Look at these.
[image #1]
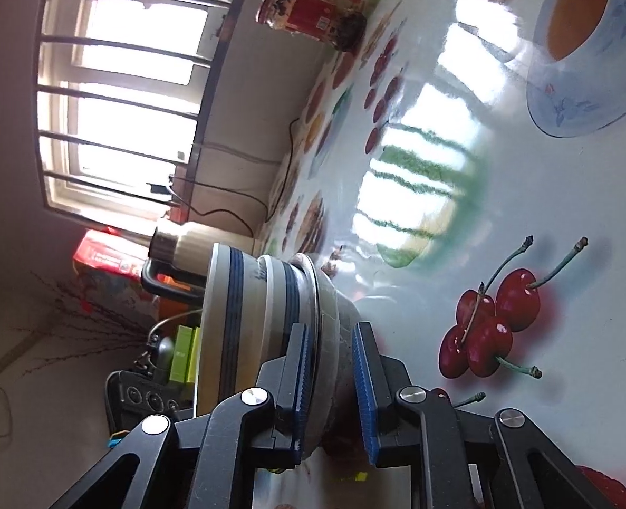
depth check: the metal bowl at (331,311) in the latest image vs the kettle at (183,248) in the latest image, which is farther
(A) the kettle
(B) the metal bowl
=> A
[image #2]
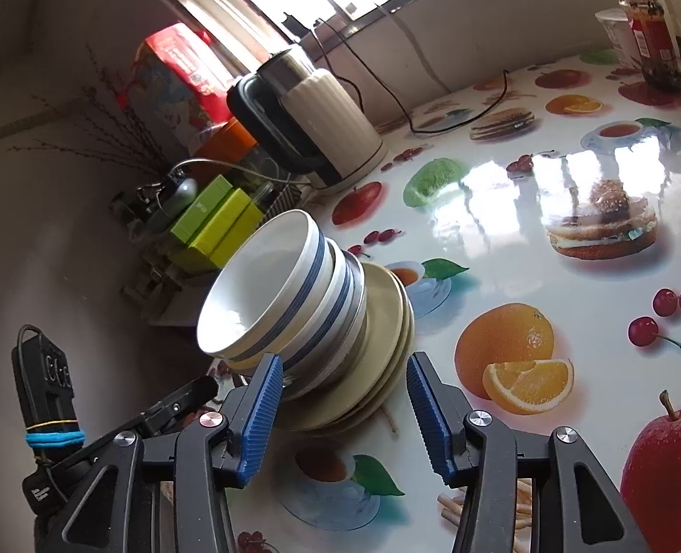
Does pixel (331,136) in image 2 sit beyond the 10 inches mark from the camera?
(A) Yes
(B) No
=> A
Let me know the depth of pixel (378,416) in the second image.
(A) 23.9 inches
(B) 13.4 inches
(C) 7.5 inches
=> C
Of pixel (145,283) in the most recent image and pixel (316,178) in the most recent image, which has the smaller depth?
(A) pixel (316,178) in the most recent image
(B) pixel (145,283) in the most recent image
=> A
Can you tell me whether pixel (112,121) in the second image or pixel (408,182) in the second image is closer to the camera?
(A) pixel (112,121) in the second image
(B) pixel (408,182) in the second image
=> B
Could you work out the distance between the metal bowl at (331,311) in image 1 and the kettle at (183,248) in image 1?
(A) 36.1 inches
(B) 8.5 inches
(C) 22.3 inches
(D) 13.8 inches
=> C
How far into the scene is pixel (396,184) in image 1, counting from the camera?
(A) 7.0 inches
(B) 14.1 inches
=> A
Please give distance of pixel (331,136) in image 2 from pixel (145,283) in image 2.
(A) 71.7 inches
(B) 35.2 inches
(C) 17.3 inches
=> B
